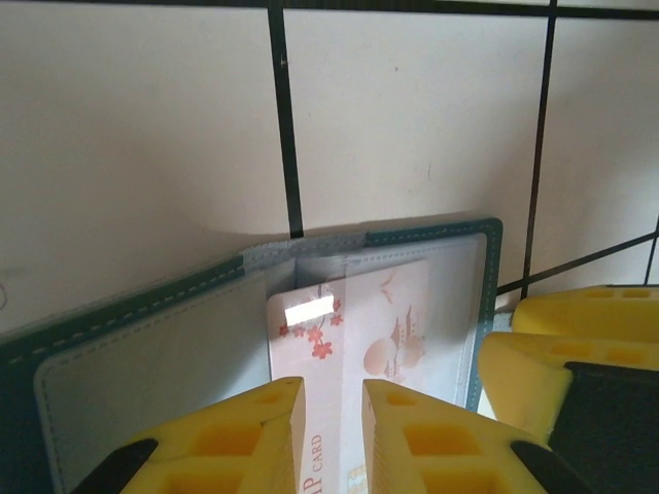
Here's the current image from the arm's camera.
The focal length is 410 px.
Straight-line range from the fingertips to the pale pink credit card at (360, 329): 38 millimetres.
